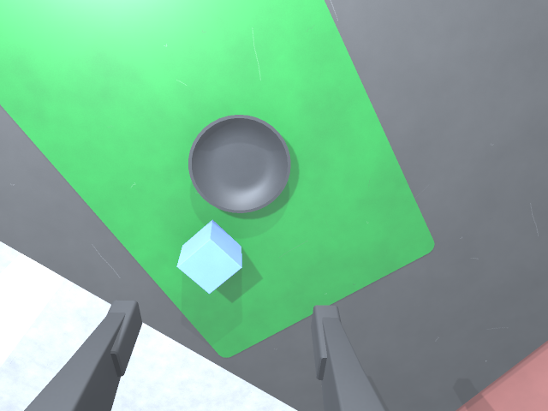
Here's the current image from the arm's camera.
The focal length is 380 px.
Prompt: More than 0.22m between the camera and the spot at pixel (203, 254)?
A) No
B) Yes
Response: B

Prompt: The block located at (211, 257) to the spot at pixel (74, 159), how far?
A) 0.104m
B) 0.245m
C) 0.068m
D) 0.160m
Response: D

Prompt: Check which of the spot at pixel (241, 336) and the block located at (211, 257) is farther from the camera.
A) the block located at (211, 257)
B) the spot at pixel (241, 336)
Response: B

